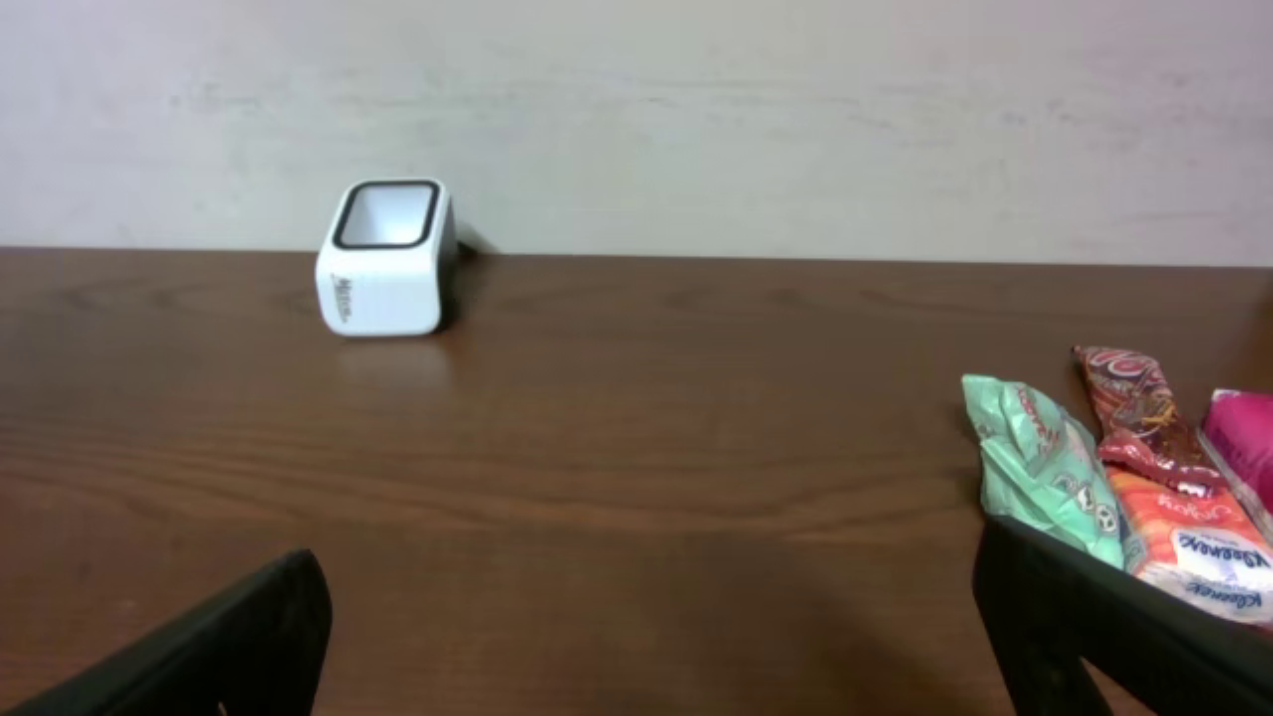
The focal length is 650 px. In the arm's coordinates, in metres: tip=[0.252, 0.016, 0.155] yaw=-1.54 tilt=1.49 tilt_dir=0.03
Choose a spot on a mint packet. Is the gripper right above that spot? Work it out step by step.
Mint packet: at (1045, 478)
Going straight down, the gripper lands: below the image
Gap right in the image ≈ 0.187 m
Gap up in the image ≈ 0.162 m
Image right, in the arm's axes = (cos(yaw), sin(yaw)) = (cos(-1.54), sin(-1.54)) = (0.031, -1.000)
Image up, in the arm's axes = (-sin(yaw), cos(yaw)) = (1.000, 0.031)
Move = gap right × image right + gap up × image up = 0.187 × (0.031, -1.000) + 0.162 × (1.000, 0.031) = (0.168, -0.182) m
Goal = tip + move = (0.252, 0.016) + (0.168, -0.182) = (0.420, -0.166) m
Distance to move = √(0.168² + (-0.182)²) = 0.248 m
Lined up (within 0.02 m)? 0.248 ≥ 0.02, so no
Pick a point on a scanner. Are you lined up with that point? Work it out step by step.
Scanner: at (384, 253)
Going straight down, the gripper lands: below the image
Gap right in the image ≈ -0.176 m
Gap up in the image ≈ 0.364 m
Image right, in the arm's axes = (cos(yaw), sin(yaw)) = (cos(-1.54), sin(-1.54)) = (0.031, -1.000)
Image up, in the arm's axes = (-sin(yaw), cos(yaw)) = (1.000, 0.031)
Move = gap right × image right + gap up × image up = -0.176 × (0.031, -1.000) + 0.364 × (1.000, 0.031) = (0.359, 0.187) m
Goal = tip + move = (0.252, 0.016) + (0.359, 0.187) = (0.611, 0.203) m
Distance to move = √(0.359² + 0.187²) = 0.405 m
Lined up (within 0.02 m)? 0.405 ≥ 0.02, so no
